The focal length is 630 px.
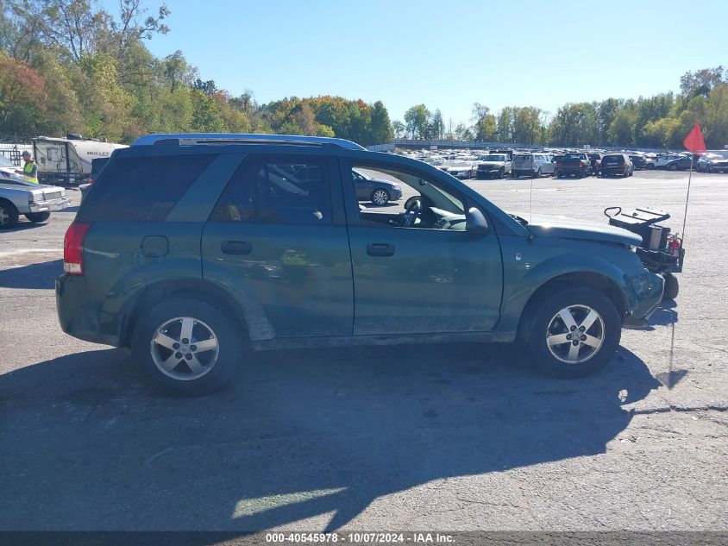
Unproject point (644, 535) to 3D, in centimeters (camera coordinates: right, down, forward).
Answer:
(144, 135, 324)

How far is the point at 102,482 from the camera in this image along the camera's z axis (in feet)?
12.2

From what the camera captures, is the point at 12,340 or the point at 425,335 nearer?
the point at 425,335

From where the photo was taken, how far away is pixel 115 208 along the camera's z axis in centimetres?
492

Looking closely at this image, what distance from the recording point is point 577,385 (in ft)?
17.3

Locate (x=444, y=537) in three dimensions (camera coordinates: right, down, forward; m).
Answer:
(0.41, 1.36, 3.24)

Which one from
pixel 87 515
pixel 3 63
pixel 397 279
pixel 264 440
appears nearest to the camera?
pixel 87 515

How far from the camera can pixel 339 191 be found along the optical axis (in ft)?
16.7

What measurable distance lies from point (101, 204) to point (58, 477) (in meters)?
2.11

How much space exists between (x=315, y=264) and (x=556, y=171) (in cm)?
4264

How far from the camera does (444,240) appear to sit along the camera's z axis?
5.12 metres

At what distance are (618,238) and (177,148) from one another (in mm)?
3831

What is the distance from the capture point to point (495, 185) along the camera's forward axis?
3681 cm

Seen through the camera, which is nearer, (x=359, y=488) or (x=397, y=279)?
(x=359, y=488)

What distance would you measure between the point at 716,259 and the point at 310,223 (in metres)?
9.21

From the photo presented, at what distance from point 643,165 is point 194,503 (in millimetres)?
66659

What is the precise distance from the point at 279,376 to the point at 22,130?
162 feet

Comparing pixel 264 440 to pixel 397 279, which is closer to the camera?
pixel 264 440

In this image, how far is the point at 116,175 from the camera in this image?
4982mm

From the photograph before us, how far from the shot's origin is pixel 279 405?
484cm

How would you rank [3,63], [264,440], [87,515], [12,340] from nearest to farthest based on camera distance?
[87,515], [264,440], [12,340], [3,63]

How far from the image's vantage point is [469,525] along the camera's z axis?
3338 millimetres

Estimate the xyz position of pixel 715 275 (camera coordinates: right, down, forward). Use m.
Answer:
(5.51, 0.04, 9.89)
